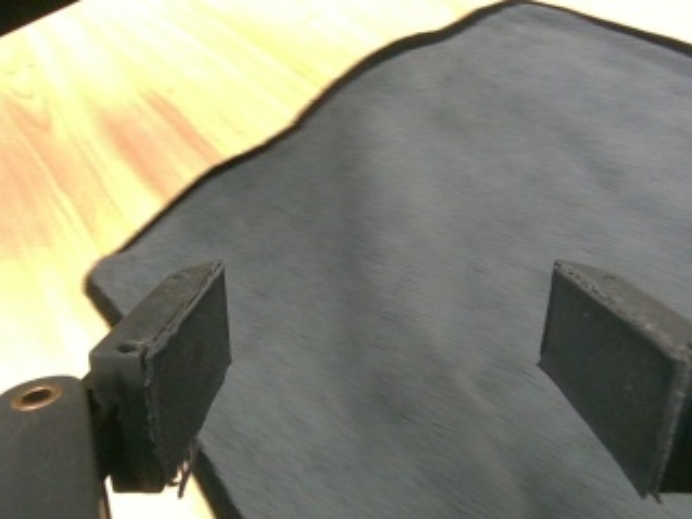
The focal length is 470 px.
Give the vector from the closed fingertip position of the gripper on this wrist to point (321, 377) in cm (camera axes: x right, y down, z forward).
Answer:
(-1.8, 3.6, 5.6)

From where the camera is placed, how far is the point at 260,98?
264 mm

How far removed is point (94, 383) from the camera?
0.214ft

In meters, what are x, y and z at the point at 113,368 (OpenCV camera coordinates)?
(-0.032, 0.015, 0.064)

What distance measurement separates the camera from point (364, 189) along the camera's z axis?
0.215 meters

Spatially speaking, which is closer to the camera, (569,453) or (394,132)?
(569,453)

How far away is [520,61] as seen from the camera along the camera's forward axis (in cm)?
25.0

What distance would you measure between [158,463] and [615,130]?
0.228 meters

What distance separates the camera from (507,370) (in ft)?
0.519

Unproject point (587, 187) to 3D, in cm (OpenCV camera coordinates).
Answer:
(10.2, -3.1, 19.7)

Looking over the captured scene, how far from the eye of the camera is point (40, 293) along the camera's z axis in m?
0.208

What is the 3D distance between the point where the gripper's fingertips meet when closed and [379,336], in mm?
65

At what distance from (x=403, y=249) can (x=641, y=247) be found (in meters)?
0.090

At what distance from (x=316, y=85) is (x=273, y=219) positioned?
0.314ft

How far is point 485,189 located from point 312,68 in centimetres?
13.3

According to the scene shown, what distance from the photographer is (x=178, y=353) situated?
0.247 ft

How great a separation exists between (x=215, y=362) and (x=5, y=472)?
4.4 centimetres

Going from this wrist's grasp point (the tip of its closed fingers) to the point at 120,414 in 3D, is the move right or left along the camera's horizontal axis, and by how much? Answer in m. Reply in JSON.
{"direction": "left", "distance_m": 0.041}

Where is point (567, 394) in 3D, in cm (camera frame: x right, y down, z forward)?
(4.4, 2.7, 9.2)

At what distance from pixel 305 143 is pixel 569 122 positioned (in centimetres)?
12.7

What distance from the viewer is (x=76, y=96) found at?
291mm

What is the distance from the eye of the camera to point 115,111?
276 millimetres

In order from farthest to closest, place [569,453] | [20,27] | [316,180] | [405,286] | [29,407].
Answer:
[20,27] > [316,180] > [405,286] > [569,453] > [29,407]

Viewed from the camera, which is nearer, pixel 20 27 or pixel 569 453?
pixel 569 453

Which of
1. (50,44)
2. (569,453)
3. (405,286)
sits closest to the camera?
(569,453)

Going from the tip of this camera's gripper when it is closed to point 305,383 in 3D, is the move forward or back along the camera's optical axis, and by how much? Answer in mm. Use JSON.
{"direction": "forward", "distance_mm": 55}

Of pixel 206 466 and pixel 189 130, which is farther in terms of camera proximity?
pixel 189 130
